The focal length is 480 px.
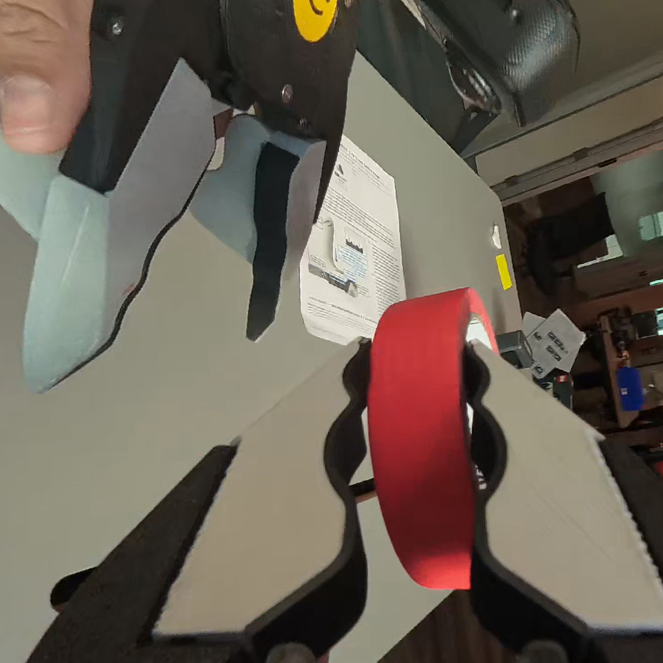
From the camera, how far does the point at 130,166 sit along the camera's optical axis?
0.469ft

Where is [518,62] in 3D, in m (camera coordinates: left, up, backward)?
(-0.050, 0.067, -0.127)

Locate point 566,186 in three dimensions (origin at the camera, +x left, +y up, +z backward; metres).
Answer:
(-2.317, 1.370, -4.548)

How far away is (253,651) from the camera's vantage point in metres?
0.060

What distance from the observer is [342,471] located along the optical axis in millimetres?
91

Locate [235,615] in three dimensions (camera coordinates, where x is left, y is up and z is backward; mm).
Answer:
(12, -38, -63)

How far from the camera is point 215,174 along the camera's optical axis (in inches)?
9.17

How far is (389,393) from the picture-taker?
0.122 metres

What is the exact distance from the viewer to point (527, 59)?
126 mm

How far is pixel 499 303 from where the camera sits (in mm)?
1022

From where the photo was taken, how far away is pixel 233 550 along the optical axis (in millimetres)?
73

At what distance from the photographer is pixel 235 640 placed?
0.060 m
